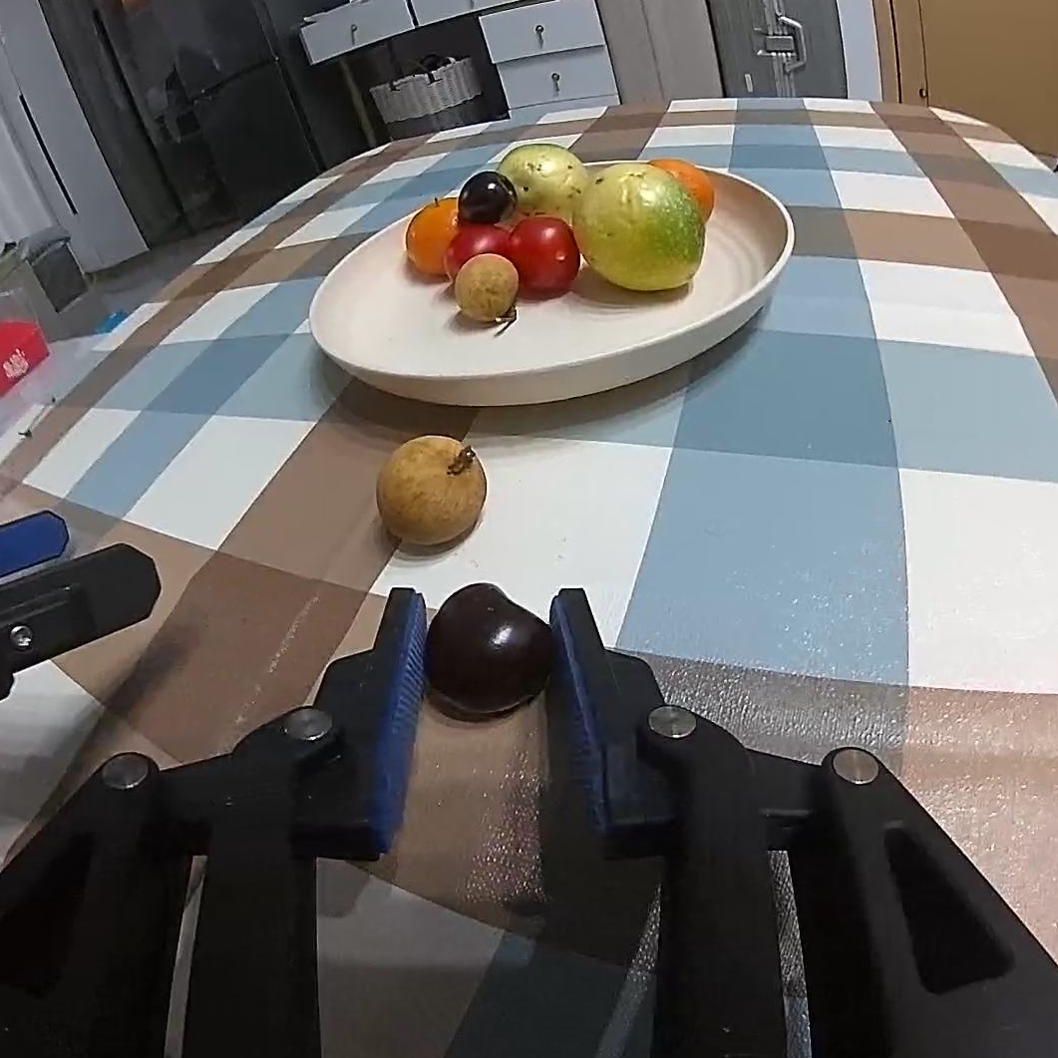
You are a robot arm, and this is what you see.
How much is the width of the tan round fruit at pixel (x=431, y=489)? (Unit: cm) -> 2.8 centimetres.
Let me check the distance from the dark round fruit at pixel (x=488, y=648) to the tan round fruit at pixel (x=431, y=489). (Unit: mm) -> 47 millimetres.
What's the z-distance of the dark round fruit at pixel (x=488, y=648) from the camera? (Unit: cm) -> 11.6 centimetres.
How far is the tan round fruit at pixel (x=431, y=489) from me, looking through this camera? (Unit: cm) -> 14.9 centimetres.
